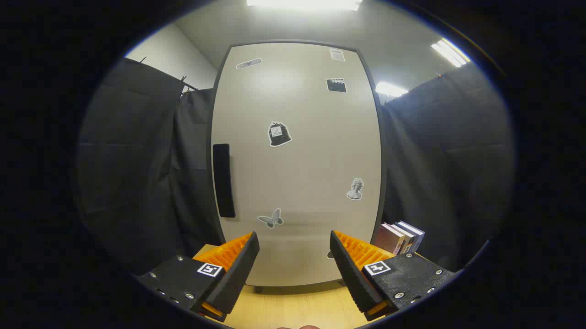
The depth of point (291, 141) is 0.267 metres.
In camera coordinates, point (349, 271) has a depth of 0.079 metres.
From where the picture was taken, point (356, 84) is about 0.262 metres away.
